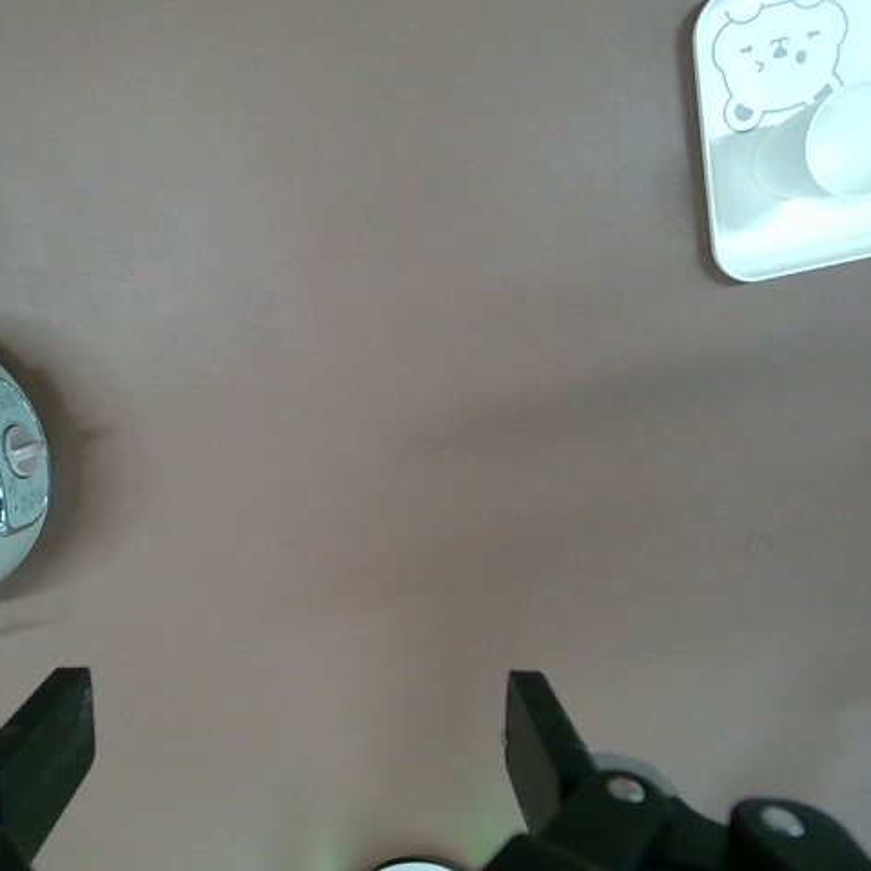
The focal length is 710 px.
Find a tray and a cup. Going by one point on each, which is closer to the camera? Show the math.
Tray: at (819, 46), depth ~ 54.0 cm
Cup: at (842, 146), depth ~ 47.8 cm
Depths: 47.8 < 54.0
Answer: cup
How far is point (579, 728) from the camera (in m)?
0.67
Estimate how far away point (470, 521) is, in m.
0.63
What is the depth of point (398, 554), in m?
0.63
